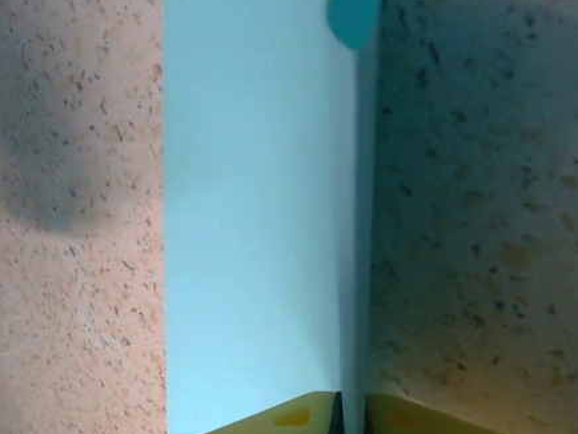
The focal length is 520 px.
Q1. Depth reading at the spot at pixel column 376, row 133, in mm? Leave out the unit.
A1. 86

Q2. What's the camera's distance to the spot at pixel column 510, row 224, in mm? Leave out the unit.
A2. 73

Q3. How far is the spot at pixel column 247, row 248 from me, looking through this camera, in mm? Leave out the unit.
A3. 120

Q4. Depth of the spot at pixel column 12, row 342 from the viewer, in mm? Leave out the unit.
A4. 300

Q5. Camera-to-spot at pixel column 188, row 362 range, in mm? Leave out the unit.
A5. 159

